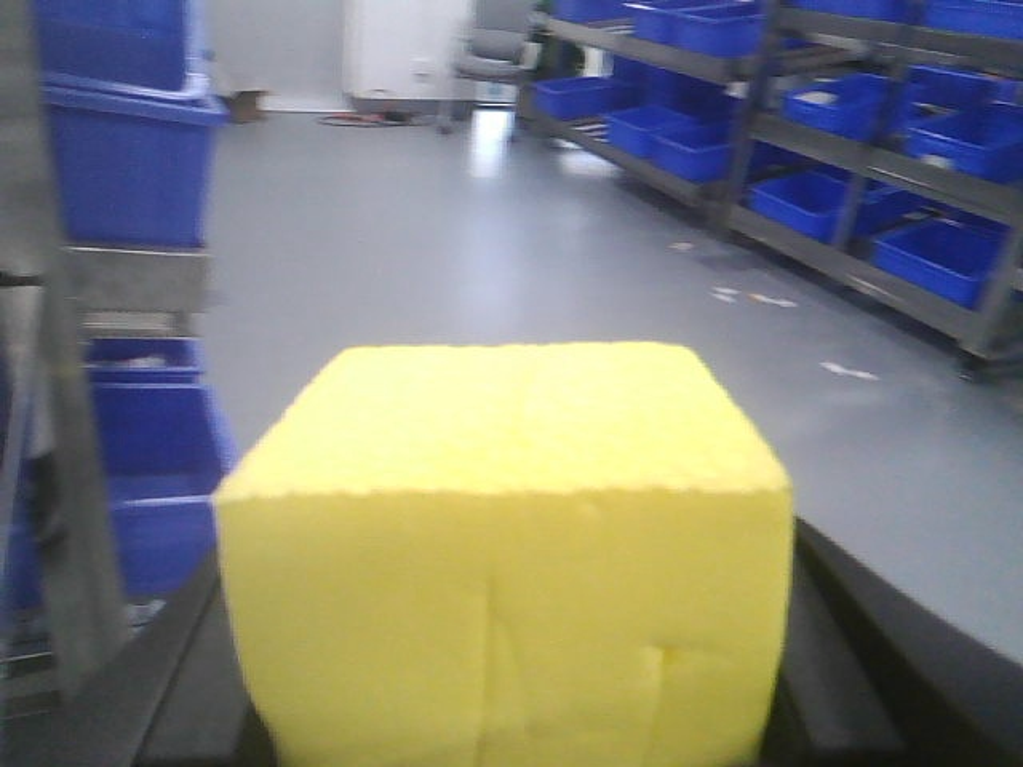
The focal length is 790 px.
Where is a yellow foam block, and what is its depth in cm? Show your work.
Position in the image: (504, 480)
Endpoints: (219, 554), (792, 554)
Span in the image = 792 - 219 = 573 px
Physical span ≈ 5.5 cm
Depth = focal length × physical span / span in the image = 790 × 5.5 / 573 = 7.6 cm
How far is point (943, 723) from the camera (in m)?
0.068
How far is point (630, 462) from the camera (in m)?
0.076
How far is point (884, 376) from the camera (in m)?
2.360
